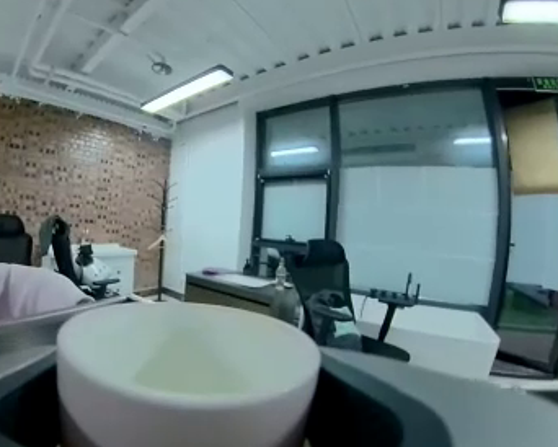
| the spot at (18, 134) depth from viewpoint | 167 centimeters |
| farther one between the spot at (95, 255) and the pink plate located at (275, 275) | not in frame |
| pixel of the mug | (188, 441) |
